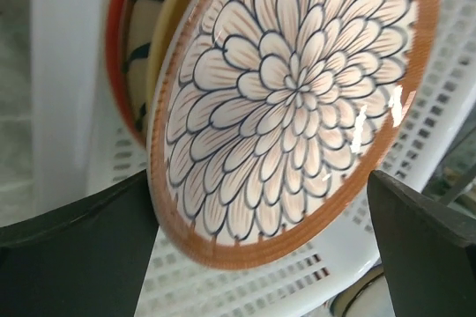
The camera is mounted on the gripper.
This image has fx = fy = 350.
how far forward along the gripper's pointing direction is the tan plate at 179,13 relative to the finger tips
Measure in inches.
Answer:
~1.0 inches
How far ahead, along the approach direction, is the dark-striped plate at 145,25 from the gripper fingers, in inches?
Answer:
~1.8 inches
gripper to the tan plate at 179,13: go left or go right?
Answer:
left
am I lined up on the dark-striped plate at 145,25 to within 2 inches
Answer:
no
